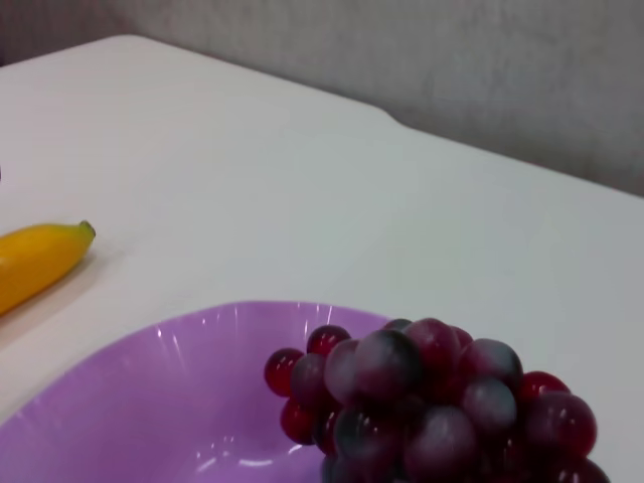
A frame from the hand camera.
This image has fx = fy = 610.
Which one's nearer, pixel (493, 313) or pixel (26, 217)? pixel (493, 313)
Order pixel (71, 408) and pixel (367, 283) by distance to the camera: which is closest? pixel (71, 408)
Estimate how far from the lens pixel (138, 46) is. Write numbers in words. seven hundred seventy-one millimetres
From where this photo was taken, how far away is pixel (178, 242)? Write numbers in words. four hundred eleven millimetres
For this image, is pixel (99, 363) less than 200 millimetres away from the camera? (Y/N) N
